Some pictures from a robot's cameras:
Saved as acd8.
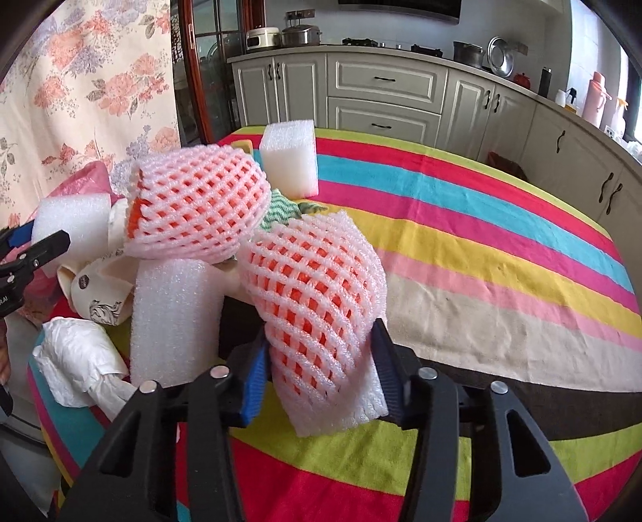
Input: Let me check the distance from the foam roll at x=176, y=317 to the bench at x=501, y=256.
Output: 27.1 centimeters
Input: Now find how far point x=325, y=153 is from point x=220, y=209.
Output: 24.0 centimeters
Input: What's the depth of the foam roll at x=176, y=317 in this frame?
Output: 11.7 centimeters
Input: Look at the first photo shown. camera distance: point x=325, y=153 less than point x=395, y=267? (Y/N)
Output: N
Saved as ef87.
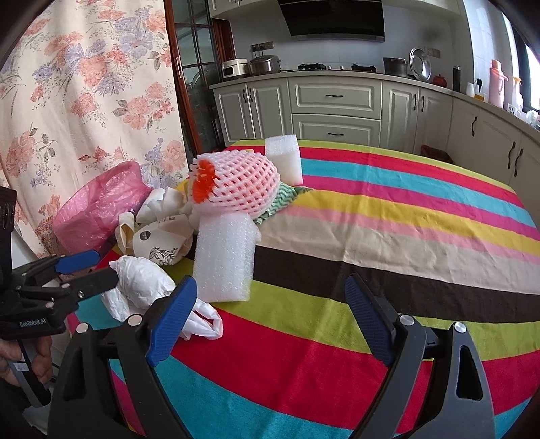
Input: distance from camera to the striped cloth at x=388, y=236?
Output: 22.3 centimeters
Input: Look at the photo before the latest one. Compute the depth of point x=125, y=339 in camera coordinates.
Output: 15.2 centimeters
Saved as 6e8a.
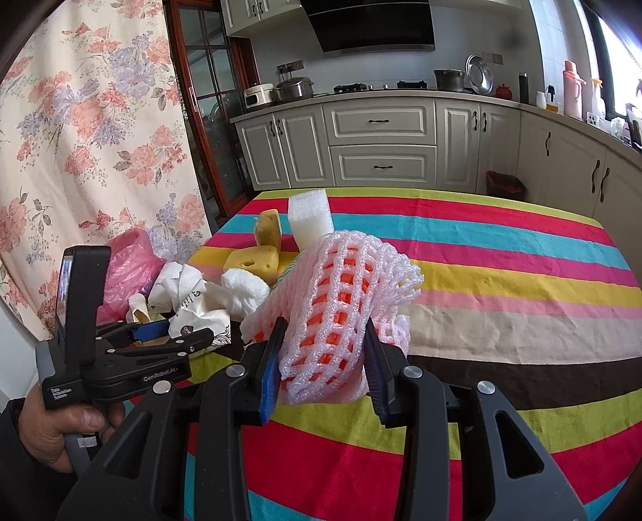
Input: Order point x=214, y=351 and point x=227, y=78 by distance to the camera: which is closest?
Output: Point x=214, y=351
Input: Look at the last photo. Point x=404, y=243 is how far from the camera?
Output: 32.1 centimeters
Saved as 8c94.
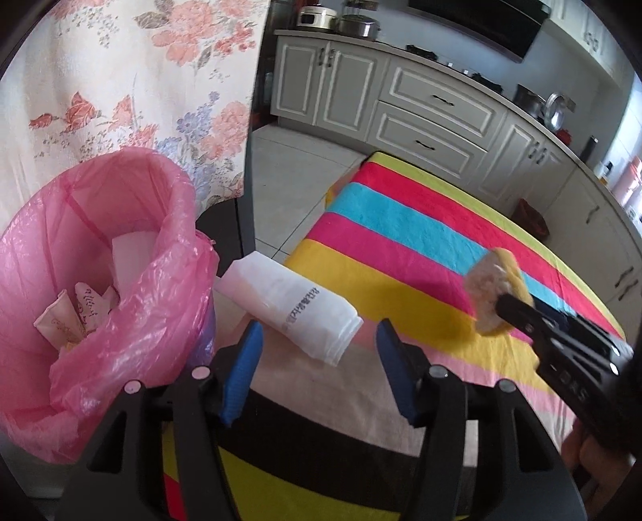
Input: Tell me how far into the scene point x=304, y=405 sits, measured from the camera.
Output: 13.7 centimeters
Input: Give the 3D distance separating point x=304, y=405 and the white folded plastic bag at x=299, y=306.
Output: 6.4 centimeters
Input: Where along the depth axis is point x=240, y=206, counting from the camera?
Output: 62.3 centimeters
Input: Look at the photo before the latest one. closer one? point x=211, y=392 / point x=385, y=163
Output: Point x=211, y=392
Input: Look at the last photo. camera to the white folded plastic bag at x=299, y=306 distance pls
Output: 14.7 centimeters
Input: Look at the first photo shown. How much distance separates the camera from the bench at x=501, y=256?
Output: 19.7 centimeters
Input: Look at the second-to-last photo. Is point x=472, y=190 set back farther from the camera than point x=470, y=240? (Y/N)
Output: Y
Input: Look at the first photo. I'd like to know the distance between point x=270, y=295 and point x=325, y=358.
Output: 3.6 centimeters
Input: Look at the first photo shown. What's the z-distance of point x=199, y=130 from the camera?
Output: 161.2 centimeters
